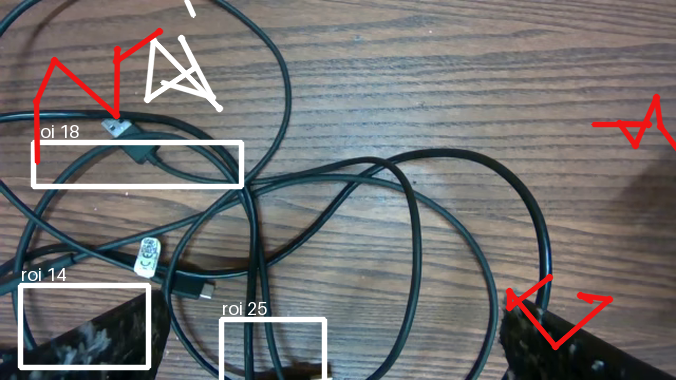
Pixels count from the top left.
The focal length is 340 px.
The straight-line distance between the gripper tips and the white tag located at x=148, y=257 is 5.3 in.
